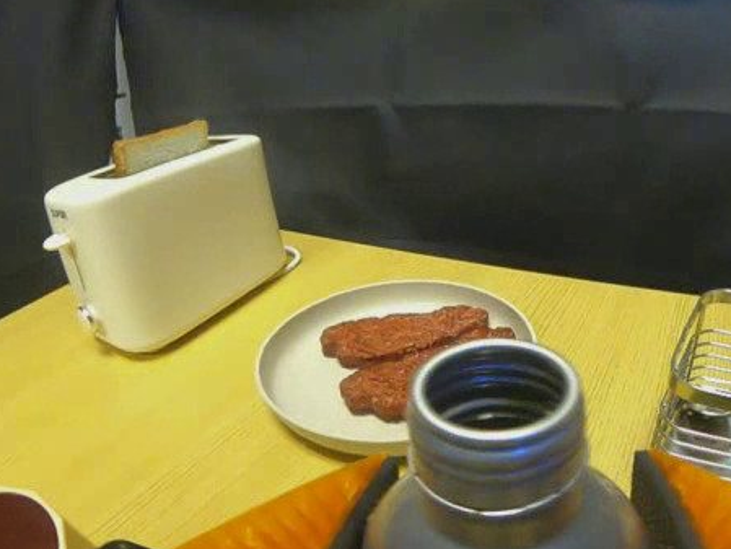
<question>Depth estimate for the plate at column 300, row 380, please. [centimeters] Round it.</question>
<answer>About 39 centimeters.</answer>
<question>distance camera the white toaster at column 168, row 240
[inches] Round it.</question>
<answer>I'd estimate 19 inches.</answer>
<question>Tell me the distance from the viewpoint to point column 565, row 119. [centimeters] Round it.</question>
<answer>I'd estimate 54 centimeters.</answer>
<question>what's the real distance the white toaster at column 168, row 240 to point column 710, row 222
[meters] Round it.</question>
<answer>Close to 0.56 meters.</answer>
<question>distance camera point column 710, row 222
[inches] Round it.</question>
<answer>That's 19 inches.</answer>
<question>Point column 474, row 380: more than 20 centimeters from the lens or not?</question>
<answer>No.</answer>
